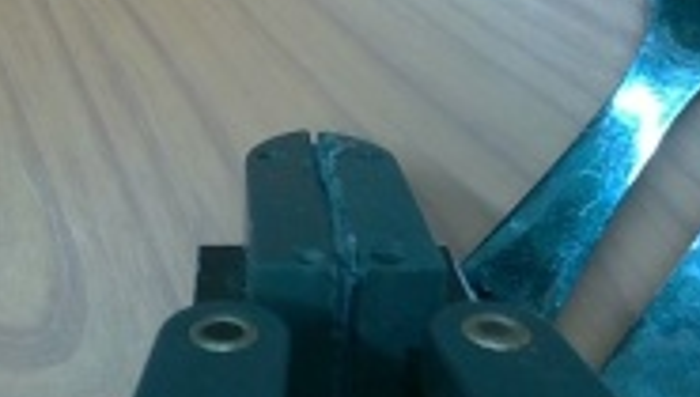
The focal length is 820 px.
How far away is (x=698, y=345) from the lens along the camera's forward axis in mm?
98

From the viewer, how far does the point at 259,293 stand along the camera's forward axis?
7.8 centimetres

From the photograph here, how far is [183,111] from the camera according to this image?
12.5 cm

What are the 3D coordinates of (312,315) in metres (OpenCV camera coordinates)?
(-0.004, 0.011, 0.078)

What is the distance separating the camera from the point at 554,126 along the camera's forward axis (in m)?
0.11

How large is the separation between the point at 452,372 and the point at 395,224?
0.02 meters

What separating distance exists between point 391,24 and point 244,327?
0.207ft

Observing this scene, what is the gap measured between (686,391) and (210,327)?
0.06 metres

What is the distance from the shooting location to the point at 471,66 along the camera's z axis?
117 millimetres

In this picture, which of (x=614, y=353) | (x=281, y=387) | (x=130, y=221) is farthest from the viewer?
(x=130, y=221)

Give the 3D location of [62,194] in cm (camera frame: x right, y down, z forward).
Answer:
(-4.6, -0.1, 12.6)

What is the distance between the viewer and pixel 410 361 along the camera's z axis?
0.260ft

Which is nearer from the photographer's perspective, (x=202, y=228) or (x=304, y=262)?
(x=304, y=262)

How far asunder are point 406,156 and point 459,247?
15 mm

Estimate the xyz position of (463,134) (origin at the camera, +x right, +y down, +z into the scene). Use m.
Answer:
(0.015, -0.009, 0.114)

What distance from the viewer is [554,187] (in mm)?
109

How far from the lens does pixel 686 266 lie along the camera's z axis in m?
0.10

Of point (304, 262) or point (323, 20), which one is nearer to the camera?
point (304, 262)

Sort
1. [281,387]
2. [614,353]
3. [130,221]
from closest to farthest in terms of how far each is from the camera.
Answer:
1. [281,387]
2. [614,353]
3. [130,221]

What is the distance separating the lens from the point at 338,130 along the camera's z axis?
11.8 centimetres

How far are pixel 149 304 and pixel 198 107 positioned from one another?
31 millimetres

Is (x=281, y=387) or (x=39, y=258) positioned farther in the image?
(x=39, y=258)

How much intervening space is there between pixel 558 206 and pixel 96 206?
0.220ft
